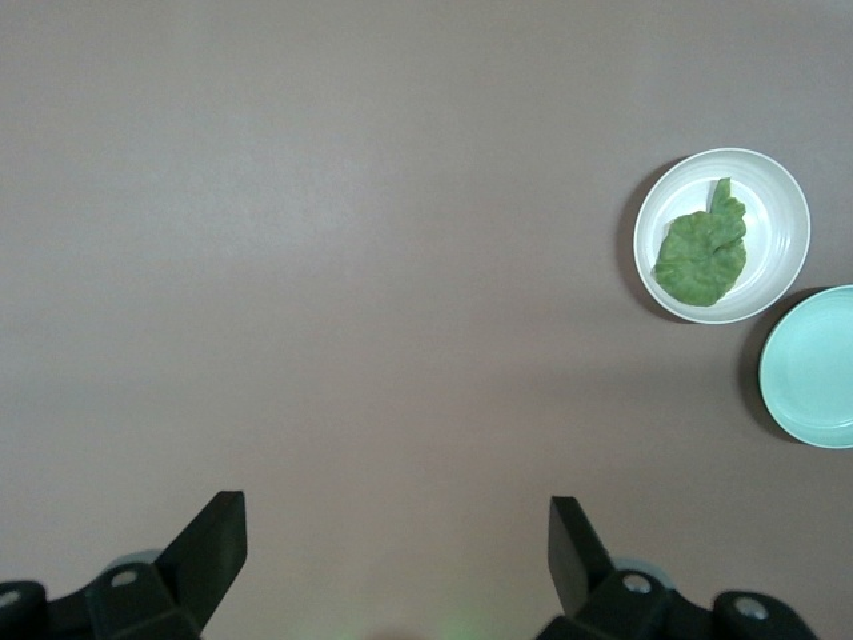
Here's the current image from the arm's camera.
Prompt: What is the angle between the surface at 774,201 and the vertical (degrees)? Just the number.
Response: 73

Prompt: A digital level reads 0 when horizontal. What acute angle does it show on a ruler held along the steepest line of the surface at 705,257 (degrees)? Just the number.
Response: 6

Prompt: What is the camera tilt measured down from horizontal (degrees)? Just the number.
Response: 81

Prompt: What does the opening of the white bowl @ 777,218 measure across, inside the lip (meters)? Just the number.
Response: 0.183

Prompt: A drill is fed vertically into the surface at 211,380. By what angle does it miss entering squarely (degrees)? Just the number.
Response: 0

